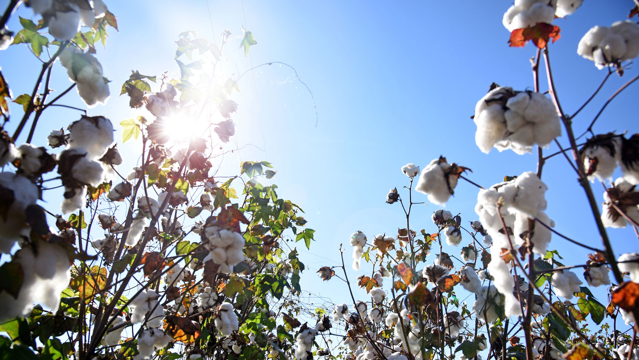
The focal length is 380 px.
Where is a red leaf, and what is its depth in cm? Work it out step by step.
Location: (535, 35)
Edge pixels: (508, 41), (560, 30)
Apparent size = sqrt((560 - 508)^2 + (41 - 30)^2) = 53 px
Physical size: about 5.8 cm
Depth = focal length * physical size / apparent size = 380 * 5.8 / 53 = 41.6 cm
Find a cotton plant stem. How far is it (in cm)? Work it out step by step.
Location: (582, 172)
Edge pixels: (544, 51), (618, 281)
Apparent size = sqrt((618 - 544)^2 + (281 - 51)^2) = 242 px
Physical size: about 24.0 cm
Depth = focal length * physical size / apparent size = 380 * 24.0 / 242 = 37.7 cm
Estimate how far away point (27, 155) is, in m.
0.357
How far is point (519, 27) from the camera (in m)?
0.427
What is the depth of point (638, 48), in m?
0.396
